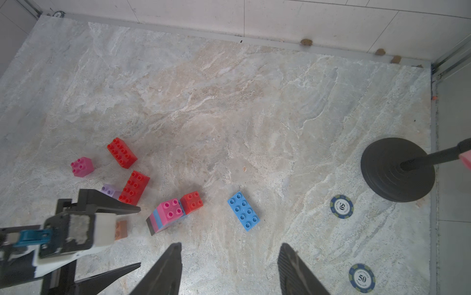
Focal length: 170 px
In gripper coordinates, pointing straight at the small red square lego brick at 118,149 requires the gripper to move down.
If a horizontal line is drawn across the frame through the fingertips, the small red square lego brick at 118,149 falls above it.
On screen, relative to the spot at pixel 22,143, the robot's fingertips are lower.
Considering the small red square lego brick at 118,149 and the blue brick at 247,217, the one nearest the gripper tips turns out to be the blue brick.
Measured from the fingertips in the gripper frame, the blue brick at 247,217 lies 34 mm right, 145 mm down and 166 mm forward.
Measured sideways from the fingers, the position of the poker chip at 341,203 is 212 mm right.
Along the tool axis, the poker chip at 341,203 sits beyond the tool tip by 182 mm.
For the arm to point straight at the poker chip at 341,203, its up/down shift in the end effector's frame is 126 mm down.
